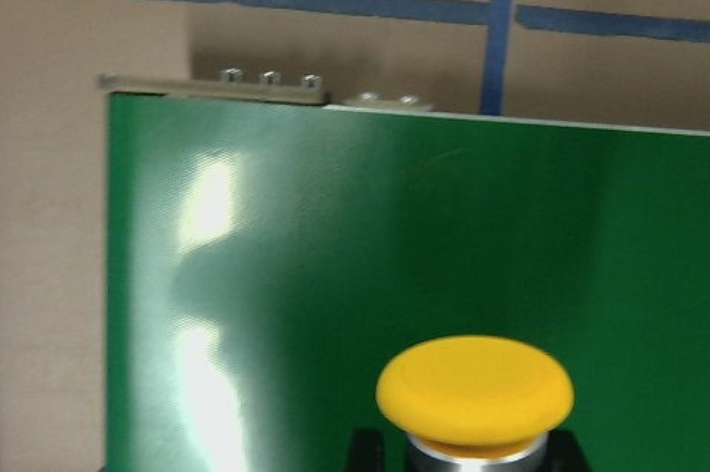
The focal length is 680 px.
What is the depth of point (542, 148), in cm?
25.1
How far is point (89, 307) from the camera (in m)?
0.33
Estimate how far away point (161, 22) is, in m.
0.30
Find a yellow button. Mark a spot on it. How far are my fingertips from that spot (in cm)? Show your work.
Where the fingertips would meet: at (471, 469), depth ≈ 16.0 cm
Yellow button: at (471, 394), depth ≈ 14.3 cm
Forward = object depth - fingertip depth = 14.3 - 16.0 = -1.7 cm
Right of the fingertips ≈ -0.1 cm
Down from the fingertips ≈ -2.2 cm
Distance = √(forward² + right² + down²) = √((-1.7)² + (-0.1)² + (-2.2)²) = 2.8 cm
